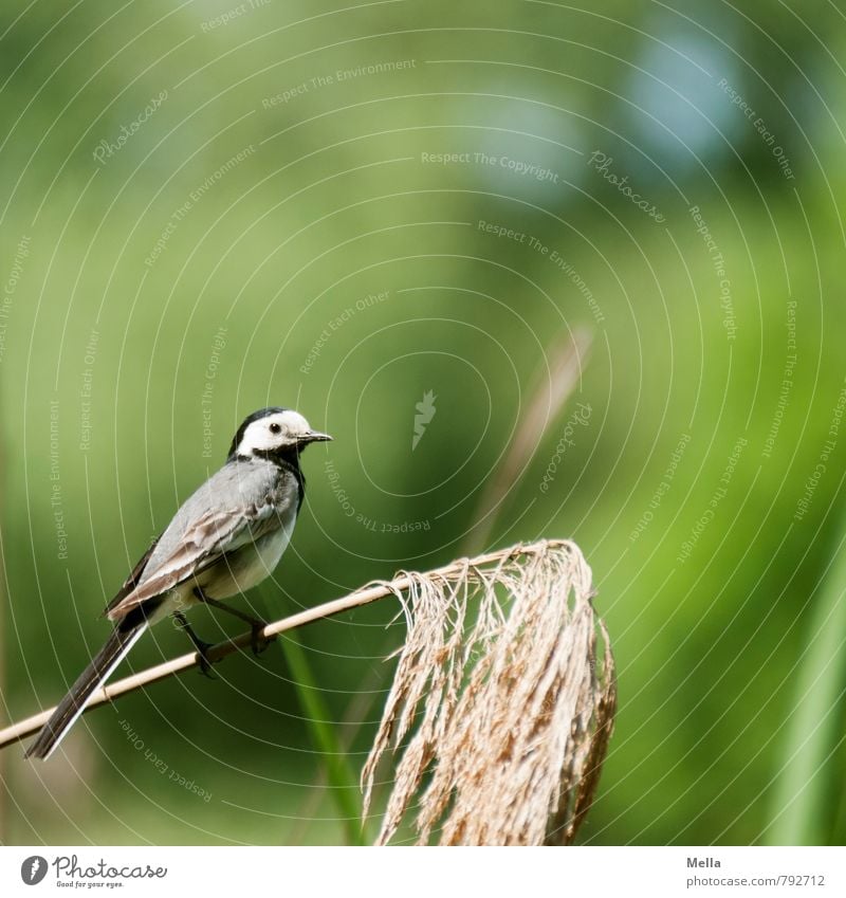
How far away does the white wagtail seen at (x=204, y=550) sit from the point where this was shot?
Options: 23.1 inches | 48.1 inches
23.1 inches
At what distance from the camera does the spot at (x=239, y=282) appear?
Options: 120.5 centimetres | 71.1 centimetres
71.1 centimetres
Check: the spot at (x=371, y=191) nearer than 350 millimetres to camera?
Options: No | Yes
No
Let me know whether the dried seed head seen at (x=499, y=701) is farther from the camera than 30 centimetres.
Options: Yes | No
Yes
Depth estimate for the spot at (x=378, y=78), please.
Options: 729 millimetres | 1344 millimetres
729 millimetres
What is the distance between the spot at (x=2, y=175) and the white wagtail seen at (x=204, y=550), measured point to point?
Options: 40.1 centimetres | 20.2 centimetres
20.2 centimetres
